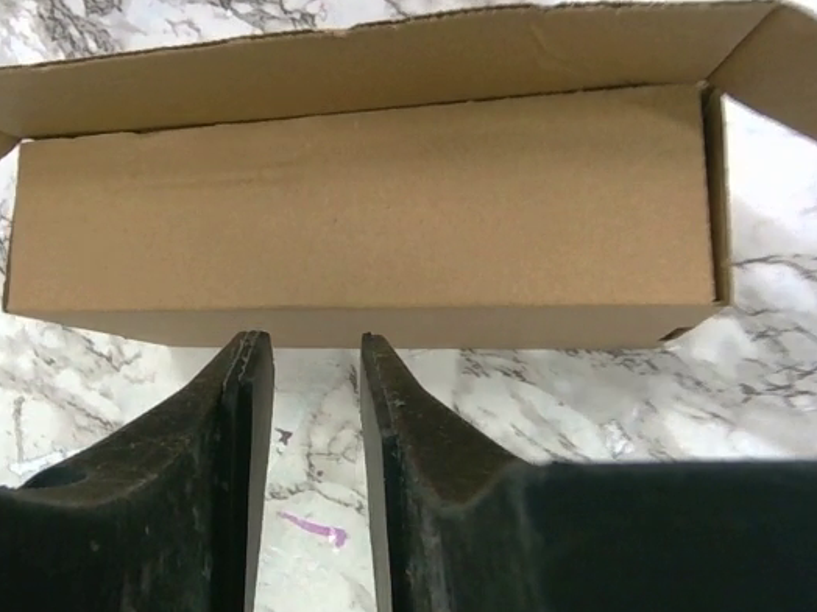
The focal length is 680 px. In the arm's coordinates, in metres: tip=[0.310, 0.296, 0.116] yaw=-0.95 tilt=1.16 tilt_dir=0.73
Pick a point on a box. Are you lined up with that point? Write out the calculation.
Box: at (357, 212)
Where the gripper would land if it went straight down: (399, 388)
Gap right in the image ≈ 0.009 m, after correcting for the viewing angle (in raw pixels, the point is left of the landing spot)
Gap up in the image ≈ 0.032 m
Image right, in the arm's axes = (cos(yaw), sin(yaw)) = (cos(-0.95), sin(-0.95)) = (0.582, -0.813)
Image up, in the arm's axes = (-sin(yaw), cos(yaw)) = (0.813, 0.582)
Move = gap right * image right + gap up * image up = 0.009 * (0.582, -0.813) + 0.032 * (0.813, 0.582) = (0.031, 0.011) m
Target = tip + move = (0.310, 0.296) + (0.031, 0.011) = (0.341, 0.307) m
Distance to move = sqrt(0.031^2 + 0.011^2) = 0.033 m
Lined up (within 0.02 m)? 0.033 >= 0.02, so no
